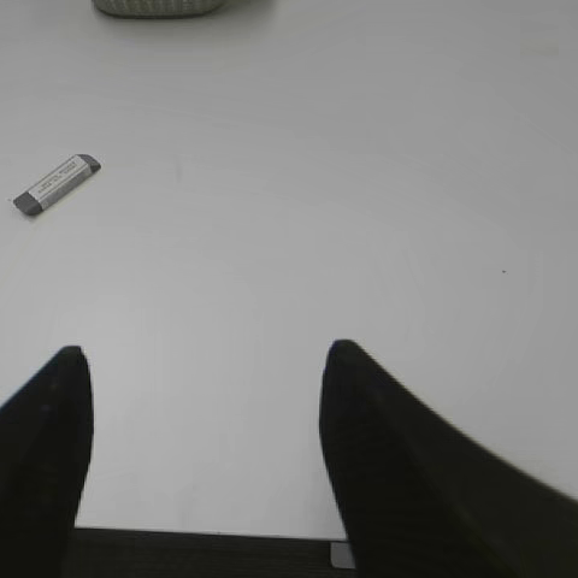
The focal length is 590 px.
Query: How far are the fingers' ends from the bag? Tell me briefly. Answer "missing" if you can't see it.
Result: missing
